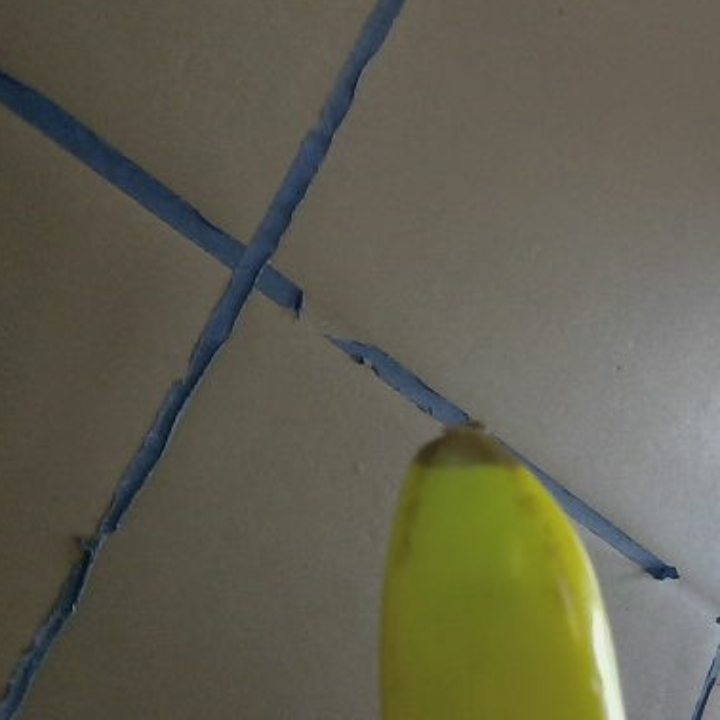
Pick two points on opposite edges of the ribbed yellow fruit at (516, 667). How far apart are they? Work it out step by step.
True size ≈ 3.9 cm
Endpoints: (381, 683), (614, 657)
Apparent size = √((614 − 381)² + (683 − 657)²) = 234 px
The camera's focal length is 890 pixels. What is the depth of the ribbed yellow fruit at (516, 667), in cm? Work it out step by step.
Distance from the camera = focal length × true size / apparent size = 890 × 3.9 / 234 = 14.8 cm
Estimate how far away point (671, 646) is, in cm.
51.9
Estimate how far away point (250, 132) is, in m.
0.307
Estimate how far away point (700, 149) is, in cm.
47.8
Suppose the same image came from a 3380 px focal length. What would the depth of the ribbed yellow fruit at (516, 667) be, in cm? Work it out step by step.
Distance from the camera = focal length × true size / apparent size = 3380 × 3.9 / 234 = 56.3 cm
